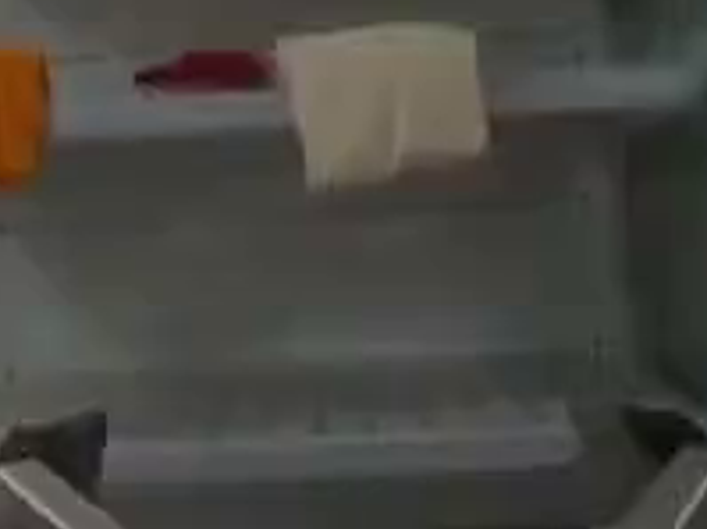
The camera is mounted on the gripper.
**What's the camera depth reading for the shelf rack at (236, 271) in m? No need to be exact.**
1.6

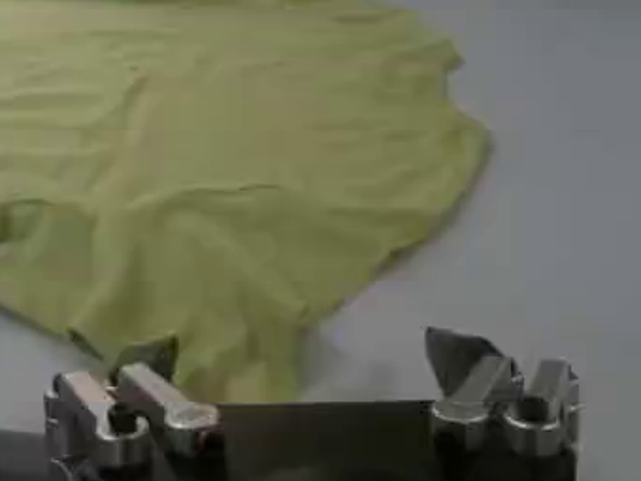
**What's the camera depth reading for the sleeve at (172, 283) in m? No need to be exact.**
0.3

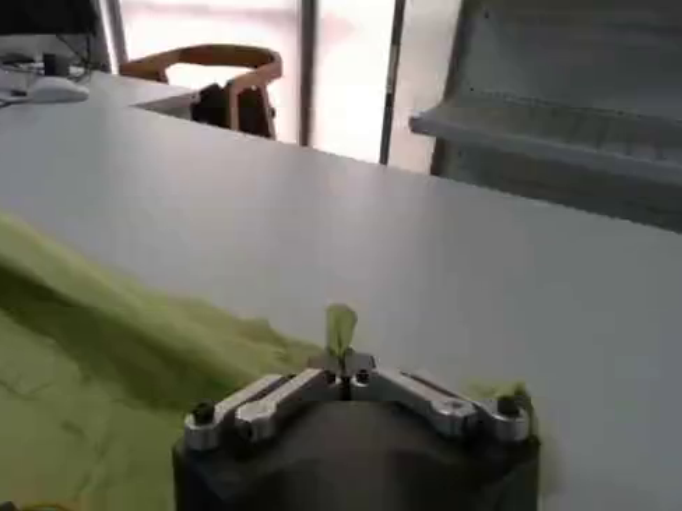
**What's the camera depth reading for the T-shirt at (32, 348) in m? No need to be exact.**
0.3

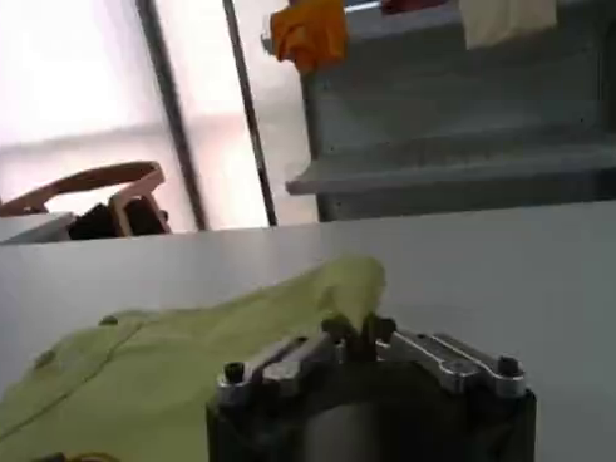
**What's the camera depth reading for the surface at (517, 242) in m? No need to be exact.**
0.4

